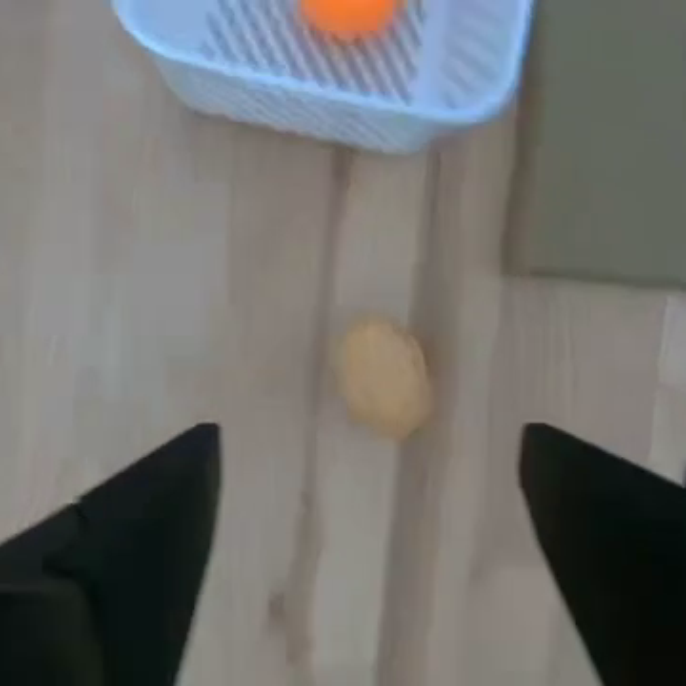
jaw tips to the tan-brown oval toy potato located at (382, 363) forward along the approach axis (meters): 0.170
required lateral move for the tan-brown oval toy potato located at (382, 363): right
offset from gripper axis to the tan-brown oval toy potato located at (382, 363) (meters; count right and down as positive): [0.017, 0.049]
